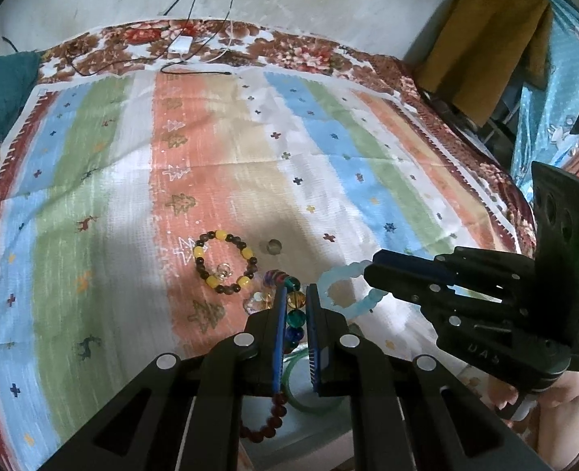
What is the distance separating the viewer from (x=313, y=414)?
0.212 metres

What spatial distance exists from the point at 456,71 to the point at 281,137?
114.3 cm

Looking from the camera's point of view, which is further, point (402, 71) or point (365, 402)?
point (402, 71)

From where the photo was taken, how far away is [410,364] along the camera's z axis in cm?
6.5

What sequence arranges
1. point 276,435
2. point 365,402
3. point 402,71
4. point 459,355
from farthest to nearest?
point 402,71, point 276,435, point 459,355, point 365,402

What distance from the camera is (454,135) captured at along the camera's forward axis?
90.4 centimetres

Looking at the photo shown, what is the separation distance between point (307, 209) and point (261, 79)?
46.2 cm

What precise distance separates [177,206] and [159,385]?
0.288 meters

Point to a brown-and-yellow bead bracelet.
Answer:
[225, 262]

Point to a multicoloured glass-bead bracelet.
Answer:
(294, 310)

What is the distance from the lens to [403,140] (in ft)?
2.207

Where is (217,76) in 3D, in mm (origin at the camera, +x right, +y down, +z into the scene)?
(-193, -417, 540)

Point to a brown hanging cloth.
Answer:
(490, 42)

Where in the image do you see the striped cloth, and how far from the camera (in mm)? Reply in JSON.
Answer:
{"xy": [129, 192], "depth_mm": 293}

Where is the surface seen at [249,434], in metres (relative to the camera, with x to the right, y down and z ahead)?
(-0.040, 0.192, 0.182)

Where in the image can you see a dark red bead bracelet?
[265, 420]

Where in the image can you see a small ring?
(274, 246)

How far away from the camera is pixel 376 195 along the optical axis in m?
0.455

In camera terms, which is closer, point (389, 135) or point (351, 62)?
point (389, 135)

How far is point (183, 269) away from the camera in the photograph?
26.5cm

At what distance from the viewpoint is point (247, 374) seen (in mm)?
68

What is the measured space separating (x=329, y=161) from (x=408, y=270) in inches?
13.54

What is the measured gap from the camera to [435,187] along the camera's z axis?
0.572 m
